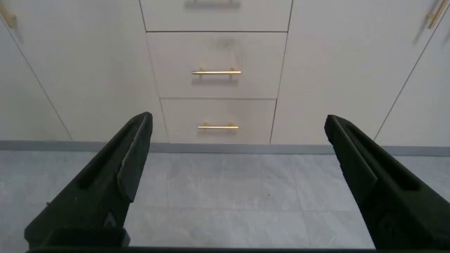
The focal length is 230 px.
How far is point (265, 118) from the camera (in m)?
0.810
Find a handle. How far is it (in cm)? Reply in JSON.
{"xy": [432, 16], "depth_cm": 58.8}
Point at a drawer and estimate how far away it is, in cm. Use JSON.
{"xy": [249, 113], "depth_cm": 79.7}
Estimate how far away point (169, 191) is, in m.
0.851
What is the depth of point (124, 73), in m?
0.714
